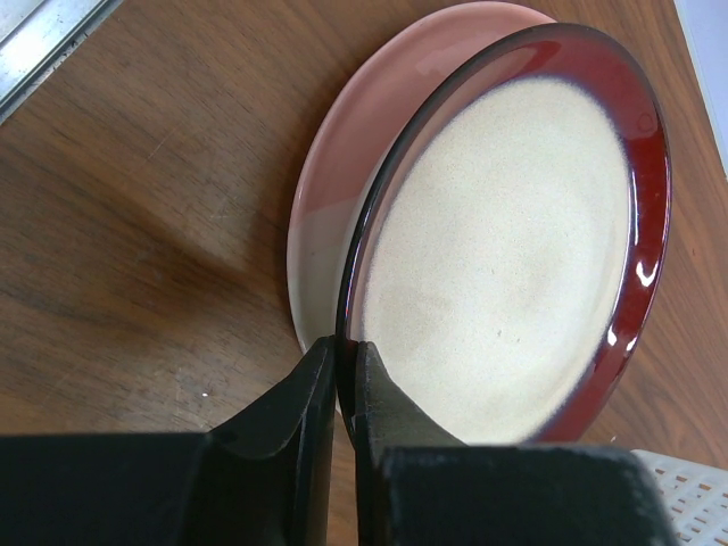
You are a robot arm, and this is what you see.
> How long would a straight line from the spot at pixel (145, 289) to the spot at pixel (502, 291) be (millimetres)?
Approximately 158 mm.
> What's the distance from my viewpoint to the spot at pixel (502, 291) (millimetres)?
It's roughly 219 mm from the lens.
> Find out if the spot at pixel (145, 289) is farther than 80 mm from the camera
Yes
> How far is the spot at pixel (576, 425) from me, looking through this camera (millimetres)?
Around 261 mm.
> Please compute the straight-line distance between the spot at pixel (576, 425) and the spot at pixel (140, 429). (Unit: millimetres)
Straight line: 231 mm.
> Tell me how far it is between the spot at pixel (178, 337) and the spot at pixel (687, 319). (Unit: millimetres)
Best guess: 378 mm.
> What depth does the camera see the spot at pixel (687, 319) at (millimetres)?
It's 353 mm away.
